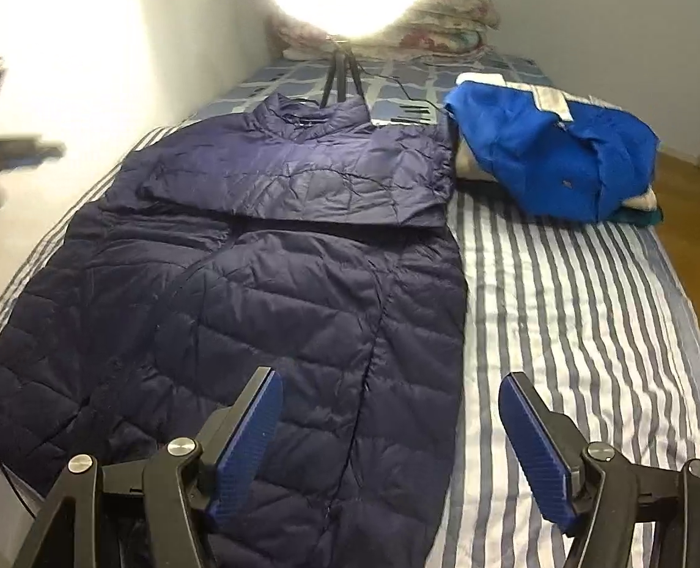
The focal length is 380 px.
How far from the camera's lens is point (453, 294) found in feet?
1.094

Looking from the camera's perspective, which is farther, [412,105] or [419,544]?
[412,105]

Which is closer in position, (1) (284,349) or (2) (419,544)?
(2) (419,544)

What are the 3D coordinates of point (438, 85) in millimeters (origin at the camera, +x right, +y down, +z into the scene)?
(217, -507, 844)

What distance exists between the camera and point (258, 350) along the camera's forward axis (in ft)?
0.994

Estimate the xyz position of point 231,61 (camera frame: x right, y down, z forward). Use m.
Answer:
(-0.373, -0.660, 0.951)

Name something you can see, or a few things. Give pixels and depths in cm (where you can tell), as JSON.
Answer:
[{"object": "navy jacket", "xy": [274, 289], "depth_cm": 33.9}, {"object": "bright blue garment", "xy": [562, 154], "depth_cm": 39.7}, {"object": "bed", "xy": [568, 313], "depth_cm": 33.1}, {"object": "wall", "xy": [48, 2]}]

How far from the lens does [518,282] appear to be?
0.360 metres

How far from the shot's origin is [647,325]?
31.0 centimetres

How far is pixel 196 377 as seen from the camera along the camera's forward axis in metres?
0.282

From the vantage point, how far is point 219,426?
0.284 feet

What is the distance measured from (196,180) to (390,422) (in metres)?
0.421

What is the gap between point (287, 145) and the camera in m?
0.545

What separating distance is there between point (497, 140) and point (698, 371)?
36.5 centimetres

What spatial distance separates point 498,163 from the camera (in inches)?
15.96

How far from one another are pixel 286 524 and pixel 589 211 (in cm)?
45.6

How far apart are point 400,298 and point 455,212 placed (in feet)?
0.576

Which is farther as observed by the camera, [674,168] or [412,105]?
[674,168]
